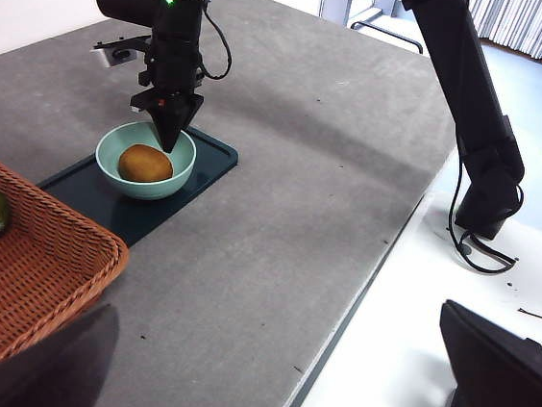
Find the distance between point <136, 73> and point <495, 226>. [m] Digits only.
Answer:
0.660
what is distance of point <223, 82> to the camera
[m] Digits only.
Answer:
0.838
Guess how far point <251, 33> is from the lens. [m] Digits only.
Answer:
1.016
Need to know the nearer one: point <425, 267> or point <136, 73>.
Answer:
point <425, 267>
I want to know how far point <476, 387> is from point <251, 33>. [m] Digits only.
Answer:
1.017
